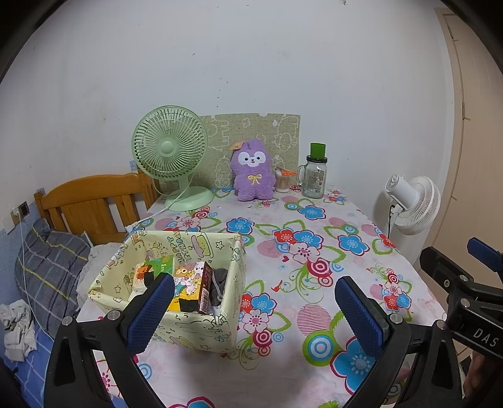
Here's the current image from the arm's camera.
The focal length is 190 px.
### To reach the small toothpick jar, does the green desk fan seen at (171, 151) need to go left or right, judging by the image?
right

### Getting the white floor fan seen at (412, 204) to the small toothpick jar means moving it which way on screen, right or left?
left

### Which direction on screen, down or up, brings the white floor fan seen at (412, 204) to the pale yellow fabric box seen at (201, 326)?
down

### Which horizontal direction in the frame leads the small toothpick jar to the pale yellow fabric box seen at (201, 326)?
left

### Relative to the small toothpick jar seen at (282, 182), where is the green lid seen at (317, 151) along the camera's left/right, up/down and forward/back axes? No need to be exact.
right: 105mm, up: 89mm, back: 100mm

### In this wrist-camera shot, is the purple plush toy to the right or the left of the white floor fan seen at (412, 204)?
left

